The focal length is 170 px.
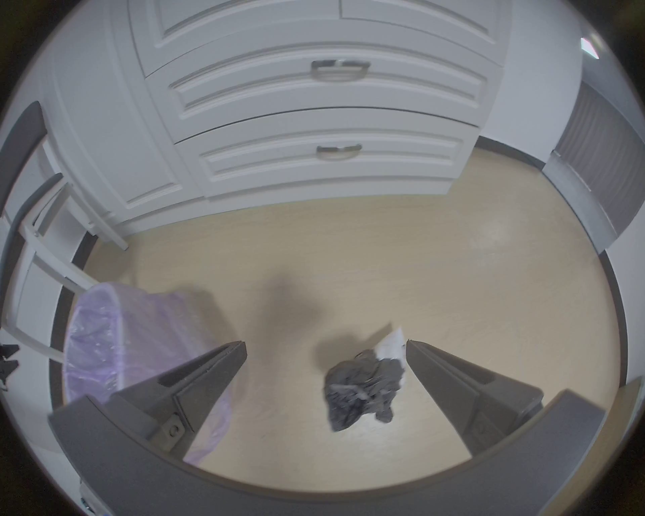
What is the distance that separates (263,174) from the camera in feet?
1.364

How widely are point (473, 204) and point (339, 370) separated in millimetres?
714

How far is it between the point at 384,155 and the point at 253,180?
0.352 meters

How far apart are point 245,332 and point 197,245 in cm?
31.9

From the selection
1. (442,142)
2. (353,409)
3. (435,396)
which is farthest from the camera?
(442,142)

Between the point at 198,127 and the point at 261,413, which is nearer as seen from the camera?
the point at 261,413

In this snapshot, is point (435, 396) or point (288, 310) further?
point (288, 310)

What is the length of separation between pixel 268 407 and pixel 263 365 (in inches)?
3.20

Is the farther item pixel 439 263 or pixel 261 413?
pixel 439 263

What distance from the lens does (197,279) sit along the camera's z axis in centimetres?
39.5

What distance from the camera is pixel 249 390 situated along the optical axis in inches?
10.48

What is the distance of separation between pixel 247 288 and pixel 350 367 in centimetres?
28.7

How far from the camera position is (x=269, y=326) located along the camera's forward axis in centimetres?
33.3

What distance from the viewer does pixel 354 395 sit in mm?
155

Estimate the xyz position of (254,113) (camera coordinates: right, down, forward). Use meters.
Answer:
(-0.143, -0.302, 0.281)

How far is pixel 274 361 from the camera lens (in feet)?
0.972

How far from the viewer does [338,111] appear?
0.298m

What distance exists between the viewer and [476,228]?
17.54 inches

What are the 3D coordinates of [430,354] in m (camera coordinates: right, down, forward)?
(0.051, 0.046, 0.069)

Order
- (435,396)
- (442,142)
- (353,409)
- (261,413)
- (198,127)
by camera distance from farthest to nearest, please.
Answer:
(442,142)
(198,127)
(261,413)
(353,409)
(435,396)

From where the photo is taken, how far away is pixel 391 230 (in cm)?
44.7

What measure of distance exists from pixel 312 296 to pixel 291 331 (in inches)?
3.32

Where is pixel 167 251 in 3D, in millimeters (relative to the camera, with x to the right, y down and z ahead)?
(-507, -24, 452)
